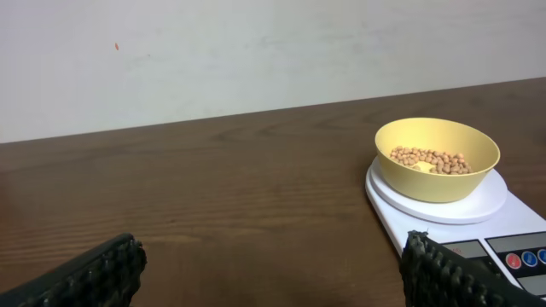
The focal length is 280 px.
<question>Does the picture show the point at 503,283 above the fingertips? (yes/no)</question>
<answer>no</answer>
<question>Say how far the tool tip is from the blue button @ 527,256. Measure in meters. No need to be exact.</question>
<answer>0.26</answer>
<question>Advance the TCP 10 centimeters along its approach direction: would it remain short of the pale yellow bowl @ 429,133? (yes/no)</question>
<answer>yes</answer>
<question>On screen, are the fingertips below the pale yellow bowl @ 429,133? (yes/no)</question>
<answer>yes</answer>
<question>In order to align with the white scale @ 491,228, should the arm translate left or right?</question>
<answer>right</answer>
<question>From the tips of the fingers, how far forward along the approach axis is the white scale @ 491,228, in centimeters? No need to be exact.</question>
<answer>13</answer>
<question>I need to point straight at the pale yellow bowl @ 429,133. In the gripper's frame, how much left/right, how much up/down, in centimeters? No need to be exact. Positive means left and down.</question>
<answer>[-19, 5]</answer>
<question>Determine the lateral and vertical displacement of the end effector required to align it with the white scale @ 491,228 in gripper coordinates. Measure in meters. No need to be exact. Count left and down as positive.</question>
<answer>[-0.20, 0.10]</answer>
